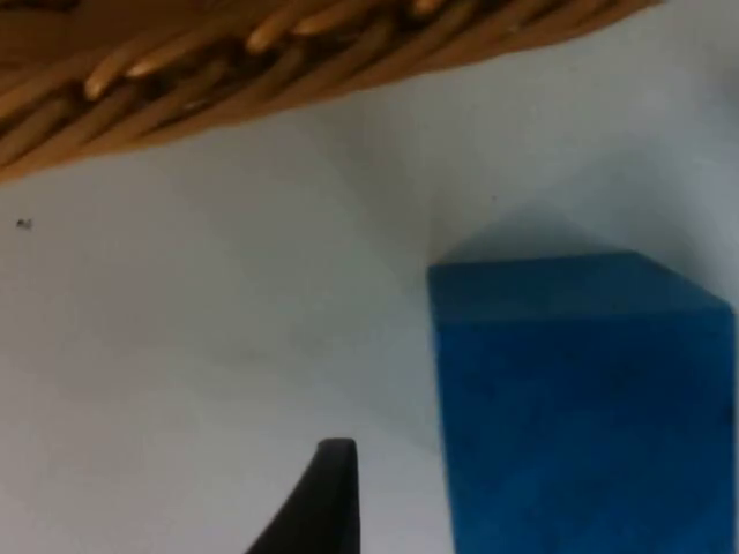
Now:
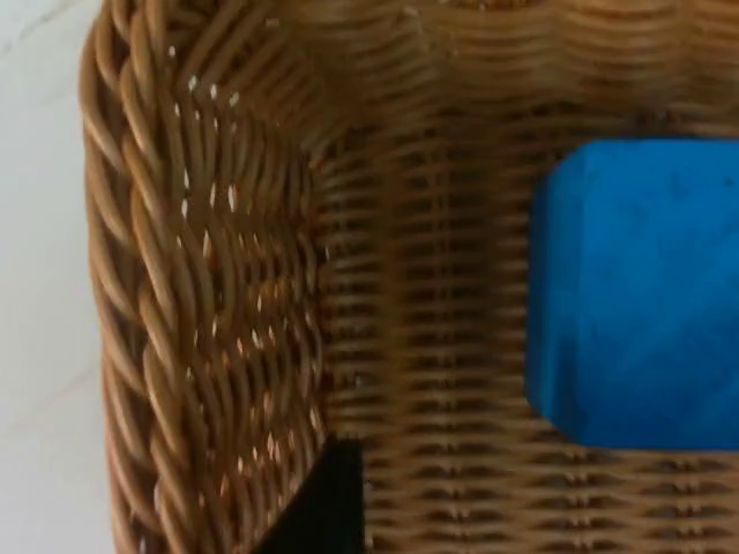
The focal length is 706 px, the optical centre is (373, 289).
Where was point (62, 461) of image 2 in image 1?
out of view
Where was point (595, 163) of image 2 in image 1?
moved
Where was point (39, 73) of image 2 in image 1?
out of view
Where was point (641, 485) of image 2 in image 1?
out of view
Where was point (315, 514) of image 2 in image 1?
on the gripper
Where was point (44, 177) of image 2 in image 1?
out of view
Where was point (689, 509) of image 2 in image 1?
out of view
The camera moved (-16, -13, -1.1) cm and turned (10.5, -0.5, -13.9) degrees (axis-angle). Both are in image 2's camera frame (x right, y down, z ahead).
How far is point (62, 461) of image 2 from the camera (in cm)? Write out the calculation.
In image 1: out of view, so can't triangulate
Estimated depth ≈ 20.4 cm
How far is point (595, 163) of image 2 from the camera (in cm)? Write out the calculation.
In image 1: it moved, so can't triangulate
Estimated depth ≈ 11.8 cm
